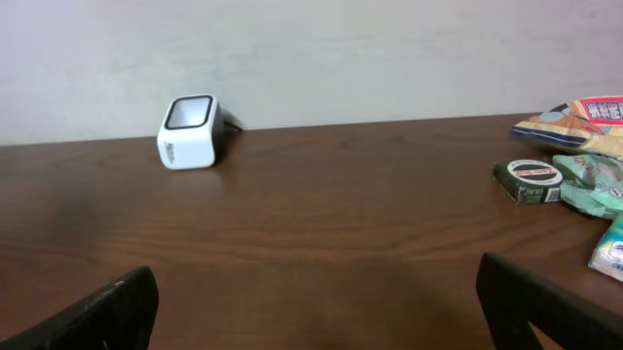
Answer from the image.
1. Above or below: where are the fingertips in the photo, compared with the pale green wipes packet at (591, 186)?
below
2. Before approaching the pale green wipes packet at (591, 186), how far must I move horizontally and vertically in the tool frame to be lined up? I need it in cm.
right by 31.0, down by 8.5
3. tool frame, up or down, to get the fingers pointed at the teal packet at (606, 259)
down
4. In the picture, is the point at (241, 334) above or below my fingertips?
below
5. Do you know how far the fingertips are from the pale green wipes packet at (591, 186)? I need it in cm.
40.0
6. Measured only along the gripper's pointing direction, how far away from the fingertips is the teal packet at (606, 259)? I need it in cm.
14.8
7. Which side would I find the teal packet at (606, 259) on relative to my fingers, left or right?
right
